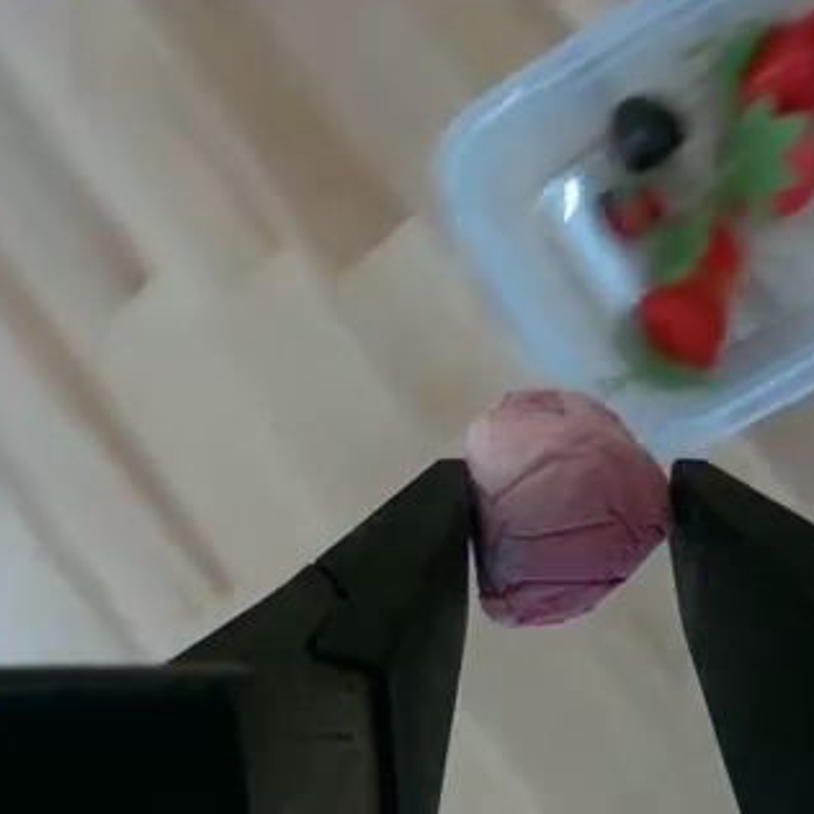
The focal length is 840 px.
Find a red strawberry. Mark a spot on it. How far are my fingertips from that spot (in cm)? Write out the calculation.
Where the fingertips would meet: at (586, 505), depth ≈ 11.0 cm
Red strawberry: at (683, 307), depth ≈ 27.5 cm
Forward = object depth - fingertip depth = 27.5 - 11.0 = 16.5 cm
Right of the fingertips ≈ 4.8 cm
Down from the fingertips ≈ -3.6 cm
Straight-line distance = √(forward² + right² + down²) = √(16.5² + 4.8² + (-3.6)²) = 17.6 cm
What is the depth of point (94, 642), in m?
0.315
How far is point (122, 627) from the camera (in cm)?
31.4
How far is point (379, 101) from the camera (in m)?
0.307
